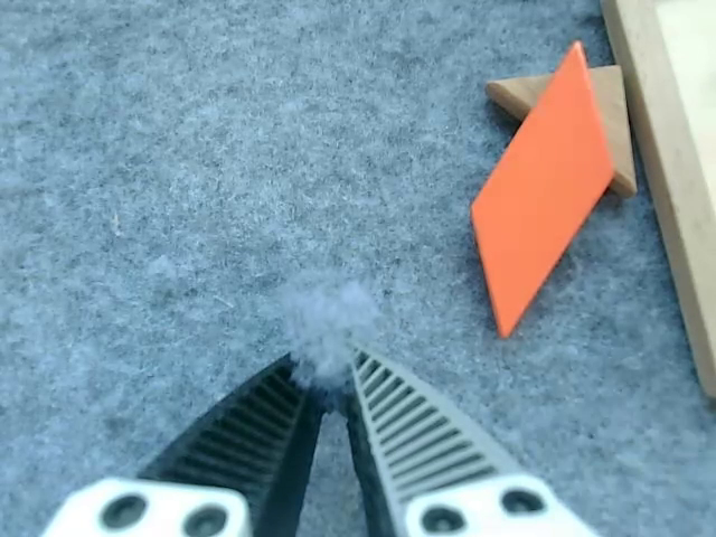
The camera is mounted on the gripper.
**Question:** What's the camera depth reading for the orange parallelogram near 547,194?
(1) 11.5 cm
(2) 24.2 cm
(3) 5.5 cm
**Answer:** 1

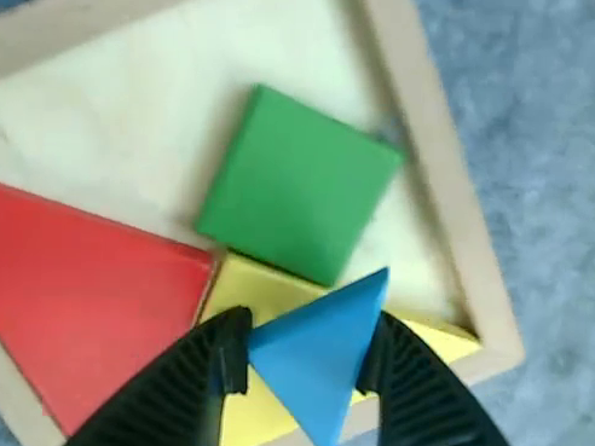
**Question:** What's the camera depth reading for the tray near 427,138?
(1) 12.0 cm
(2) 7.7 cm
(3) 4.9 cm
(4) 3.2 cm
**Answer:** 1

